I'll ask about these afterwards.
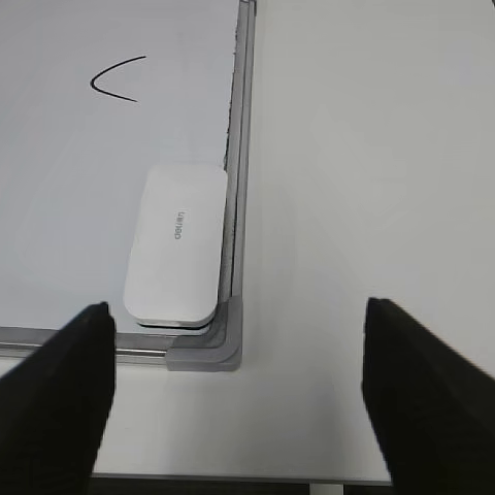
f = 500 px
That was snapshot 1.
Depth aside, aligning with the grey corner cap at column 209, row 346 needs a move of 15 millimeters left and 126 millimeters down.
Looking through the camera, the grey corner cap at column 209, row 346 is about 317 millimeters away.
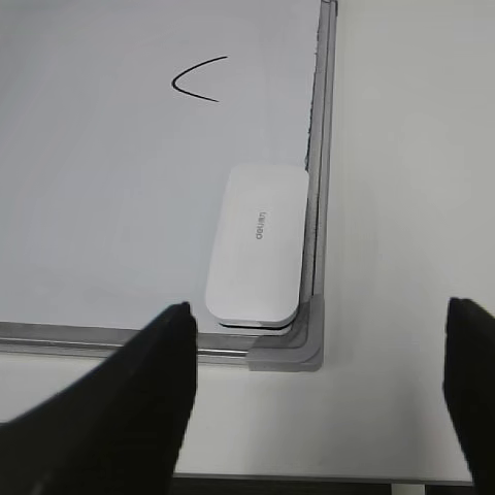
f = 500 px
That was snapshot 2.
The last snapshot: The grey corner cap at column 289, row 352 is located 203 millimeters from the end effector's fingertips.
